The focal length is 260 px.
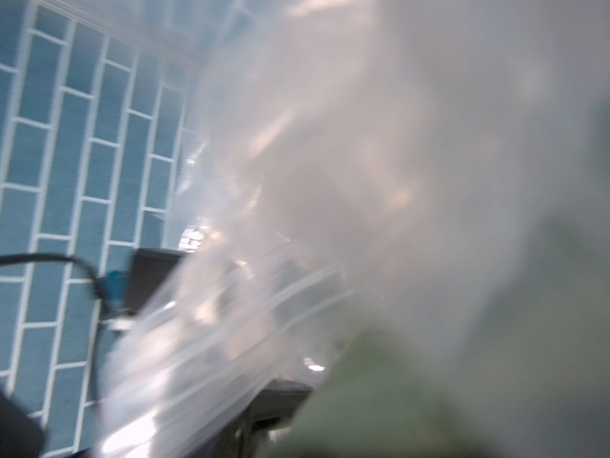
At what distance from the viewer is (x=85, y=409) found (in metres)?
0.434

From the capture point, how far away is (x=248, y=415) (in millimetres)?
78

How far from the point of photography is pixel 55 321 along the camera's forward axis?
0.416m

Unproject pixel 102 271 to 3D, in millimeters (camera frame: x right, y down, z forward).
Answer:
(-332, 67, 447)

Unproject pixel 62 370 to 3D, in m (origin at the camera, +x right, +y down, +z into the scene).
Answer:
(-0.373, 0.204, 0.420)

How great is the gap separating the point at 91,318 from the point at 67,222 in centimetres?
14.6

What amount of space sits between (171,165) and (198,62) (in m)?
0.192

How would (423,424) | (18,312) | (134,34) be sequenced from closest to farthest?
(423,424)
(18,312)
(134,34)

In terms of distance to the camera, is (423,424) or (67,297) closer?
(423,424)

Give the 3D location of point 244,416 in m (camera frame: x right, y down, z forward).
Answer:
(-0.018, 0.051, 0.076)

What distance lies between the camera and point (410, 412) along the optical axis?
70mm

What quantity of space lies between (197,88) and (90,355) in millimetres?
470

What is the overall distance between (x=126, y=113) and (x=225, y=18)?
0.736ft

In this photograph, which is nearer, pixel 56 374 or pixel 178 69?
pixel 56 374

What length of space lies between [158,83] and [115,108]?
84mm

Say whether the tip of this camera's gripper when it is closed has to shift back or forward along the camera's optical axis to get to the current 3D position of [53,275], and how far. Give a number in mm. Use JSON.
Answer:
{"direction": "forward", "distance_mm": 323}

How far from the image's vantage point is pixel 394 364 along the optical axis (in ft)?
0.340

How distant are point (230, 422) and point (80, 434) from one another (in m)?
0.556

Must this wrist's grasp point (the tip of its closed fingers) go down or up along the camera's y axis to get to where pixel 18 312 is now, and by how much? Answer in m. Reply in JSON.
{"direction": "down", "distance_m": 0.059}

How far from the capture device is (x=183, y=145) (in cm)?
51.1

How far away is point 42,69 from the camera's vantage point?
1.366 ft

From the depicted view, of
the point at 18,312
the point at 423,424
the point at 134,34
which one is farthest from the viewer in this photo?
the point at 134,34

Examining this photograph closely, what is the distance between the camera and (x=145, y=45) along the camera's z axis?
0.473 m

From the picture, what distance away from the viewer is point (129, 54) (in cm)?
46.8

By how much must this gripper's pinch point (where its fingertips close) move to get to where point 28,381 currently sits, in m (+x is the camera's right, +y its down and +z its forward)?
(-0.410, 0.155, 0.307)

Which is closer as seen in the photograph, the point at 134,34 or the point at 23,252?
the point at 23,252

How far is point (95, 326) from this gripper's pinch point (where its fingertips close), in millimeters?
501
